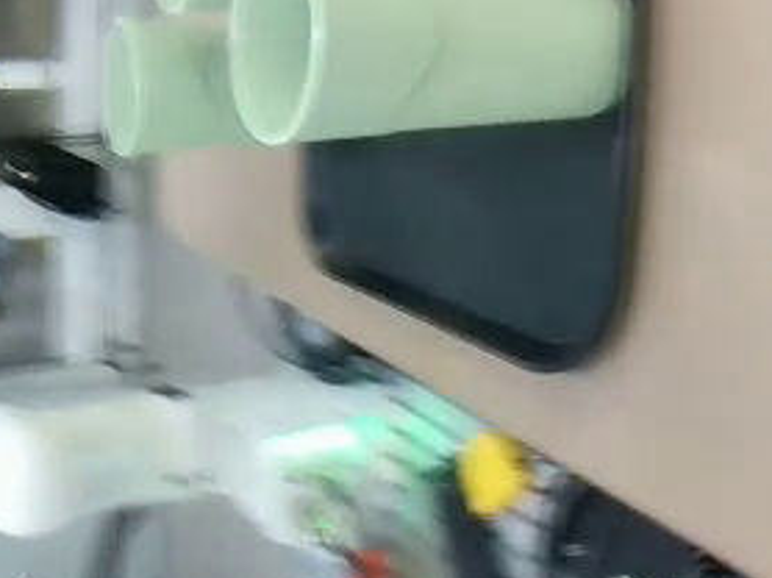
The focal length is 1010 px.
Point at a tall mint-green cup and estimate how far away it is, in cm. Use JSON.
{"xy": [359, 34], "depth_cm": 34.9}
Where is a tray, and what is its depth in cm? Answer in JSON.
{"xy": [495, 229], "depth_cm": 52.3}
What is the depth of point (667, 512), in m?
0.428
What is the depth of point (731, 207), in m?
0.380
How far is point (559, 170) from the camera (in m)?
0.468
